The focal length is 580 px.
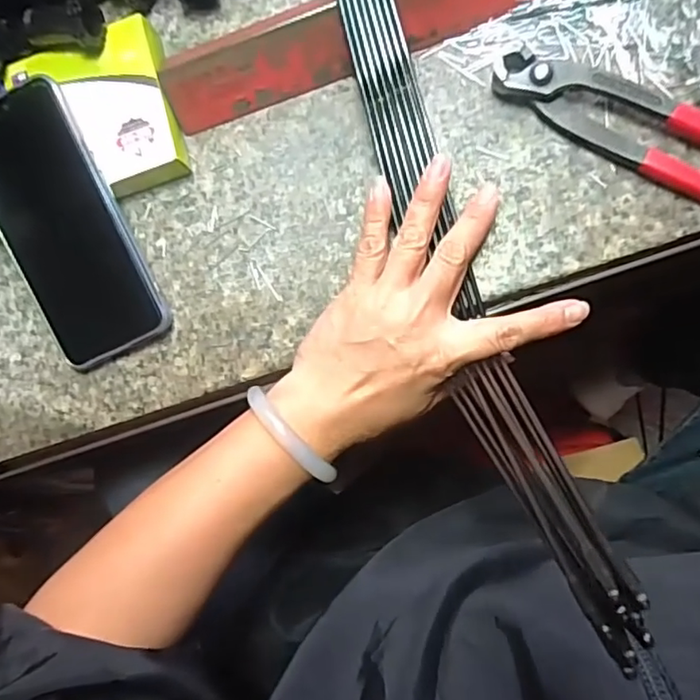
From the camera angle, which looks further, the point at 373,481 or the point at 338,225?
the point at 373,481

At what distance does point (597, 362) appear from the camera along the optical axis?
2.445 feet

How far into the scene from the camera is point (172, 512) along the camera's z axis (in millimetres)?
286

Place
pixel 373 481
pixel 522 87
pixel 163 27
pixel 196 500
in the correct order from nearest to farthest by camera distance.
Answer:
pixel 196 500 < pixel 522 87 < pixel 163 27 < pixel 373 481

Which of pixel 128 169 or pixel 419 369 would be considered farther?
pixel 128 169

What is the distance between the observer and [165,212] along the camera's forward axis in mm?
372

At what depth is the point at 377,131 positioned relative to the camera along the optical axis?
33.8cm

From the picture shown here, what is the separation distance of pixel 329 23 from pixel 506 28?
3.92 inches

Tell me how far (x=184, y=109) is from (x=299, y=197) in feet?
0.29

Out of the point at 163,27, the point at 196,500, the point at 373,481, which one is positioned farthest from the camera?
the point at 373,481

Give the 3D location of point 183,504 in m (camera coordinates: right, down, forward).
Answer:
(-0.086, 0.081, 0.288)

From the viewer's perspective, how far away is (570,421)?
0.77m

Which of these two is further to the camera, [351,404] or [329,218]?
[329,218]

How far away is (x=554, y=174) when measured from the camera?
33.8cm

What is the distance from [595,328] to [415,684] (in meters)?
0.62

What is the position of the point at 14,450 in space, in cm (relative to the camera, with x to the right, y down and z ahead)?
(-22.1, 6.8, 37.1)

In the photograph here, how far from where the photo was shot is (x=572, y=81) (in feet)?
1.07

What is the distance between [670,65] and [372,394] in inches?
9.37

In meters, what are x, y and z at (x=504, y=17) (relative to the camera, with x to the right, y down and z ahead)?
(0.086, -0.182, 0.348)

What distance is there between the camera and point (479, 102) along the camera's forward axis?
348 millimetres

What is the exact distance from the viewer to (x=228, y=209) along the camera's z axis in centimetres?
36.5

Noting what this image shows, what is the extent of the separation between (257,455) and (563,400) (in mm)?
575

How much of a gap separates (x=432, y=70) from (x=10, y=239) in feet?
0.89
